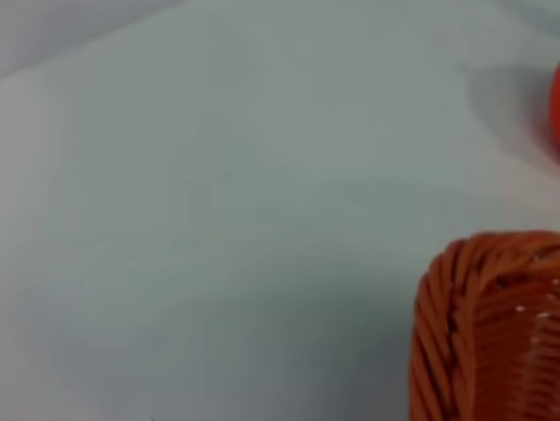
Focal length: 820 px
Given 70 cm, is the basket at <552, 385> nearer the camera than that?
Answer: Yes.
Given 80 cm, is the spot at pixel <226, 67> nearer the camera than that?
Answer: Yes.
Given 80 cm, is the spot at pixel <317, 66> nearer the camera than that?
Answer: Yes.
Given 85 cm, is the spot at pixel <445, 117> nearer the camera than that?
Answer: Yes.
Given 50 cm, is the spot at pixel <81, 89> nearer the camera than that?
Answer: Yes.
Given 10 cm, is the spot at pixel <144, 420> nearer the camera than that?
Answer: No.
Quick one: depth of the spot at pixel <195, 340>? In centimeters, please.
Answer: Approximately 31.6 cm.
